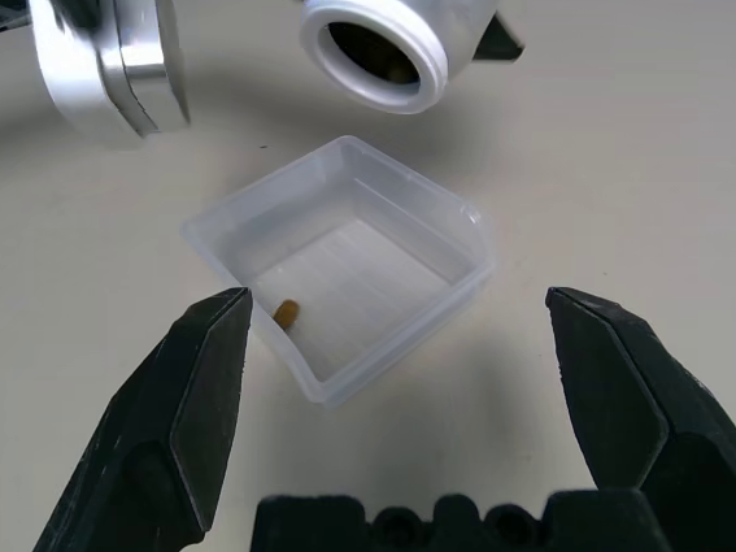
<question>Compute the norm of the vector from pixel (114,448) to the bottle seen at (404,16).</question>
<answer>13 cm</answer>
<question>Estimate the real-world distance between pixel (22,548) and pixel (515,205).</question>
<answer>26 cm</answer>
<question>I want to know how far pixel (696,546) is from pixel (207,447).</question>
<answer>8 cm</answer>
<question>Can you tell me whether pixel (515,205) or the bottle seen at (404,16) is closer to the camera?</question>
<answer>the bottle seen at (404,16)</answer>
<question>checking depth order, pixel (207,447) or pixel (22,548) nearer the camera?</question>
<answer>pixel (207,447)</answer>
